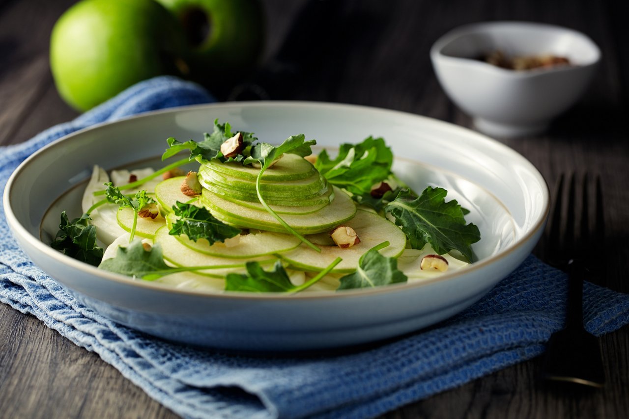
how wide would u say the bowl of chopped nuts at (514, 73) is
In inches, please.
4 inches
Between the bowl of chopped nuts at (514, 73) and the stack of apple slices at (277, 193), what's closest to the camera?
the stack of apple slices
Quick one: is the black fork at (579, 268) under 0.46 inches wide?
nope
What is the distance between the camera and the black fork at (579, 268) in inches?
19 inches
